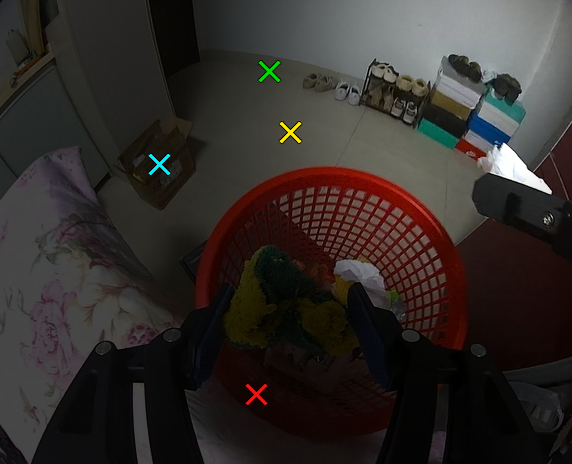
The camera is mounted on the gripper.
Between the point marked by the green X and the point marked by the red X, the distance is 78in.
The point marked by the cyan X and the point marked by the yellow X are 27in apart.
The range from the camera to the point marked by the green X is 62in.
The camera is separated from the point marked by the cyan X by 33in.
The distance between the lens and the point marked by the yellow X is 47in.
